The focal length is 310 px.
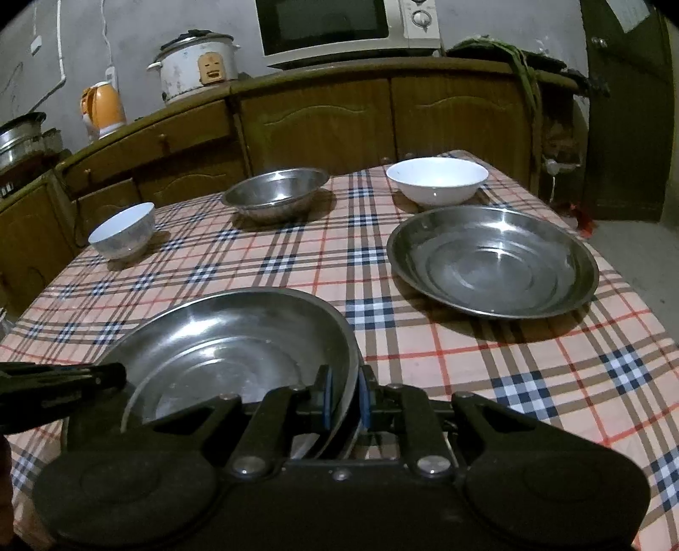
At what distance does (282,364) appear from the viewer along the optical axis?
0.192m

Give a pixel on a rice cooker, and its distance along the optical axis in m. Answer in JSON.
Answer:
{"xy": [195, 63], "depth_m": 0.681}

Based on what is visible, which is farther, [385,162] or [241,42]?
[241,42]

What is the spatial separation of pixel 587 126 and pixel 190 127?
1.556m

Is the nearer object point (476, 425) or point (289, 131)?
point (476, 425)

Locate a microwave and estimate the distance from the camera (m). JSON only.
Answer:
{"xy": [339, 25], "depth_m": 0.569}

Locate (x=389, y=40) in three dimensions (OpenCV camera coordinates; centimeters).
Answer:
(12.1, -63.3, 58.3)

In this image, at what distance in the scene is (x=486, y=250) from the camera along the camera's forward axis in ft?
1.035

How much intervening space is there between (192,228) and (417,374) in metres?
0.447

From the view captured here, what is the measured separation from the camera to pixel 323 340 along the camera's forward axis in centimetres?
18.6

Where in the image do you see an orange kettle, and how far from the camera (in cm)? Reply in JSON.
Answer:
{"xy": [104, 108], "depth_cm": 71.1}

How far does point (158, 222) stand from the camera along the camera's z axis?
22.03 inches

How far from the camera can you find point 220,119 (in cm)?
65.2

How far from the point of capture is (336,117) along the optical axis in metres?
0.660

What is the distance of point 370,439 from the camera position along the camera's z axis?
0.161m

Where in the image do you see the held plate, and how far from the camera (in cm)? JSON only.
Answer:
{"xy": [221, 339], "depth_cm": 22.0}

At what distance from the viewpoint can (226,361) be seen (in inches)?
8.08

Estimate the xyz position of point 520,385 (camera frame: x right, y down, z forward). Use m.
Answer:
(0.121, 0.059, 0.183)

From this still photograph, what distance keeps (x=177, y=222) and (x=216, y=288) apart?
30.2 cm

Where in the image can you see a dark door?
(627, 106)

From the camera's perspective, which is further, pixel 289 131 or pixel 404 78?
pixel 289 131

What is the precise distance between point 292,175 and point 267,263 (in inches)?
8.81
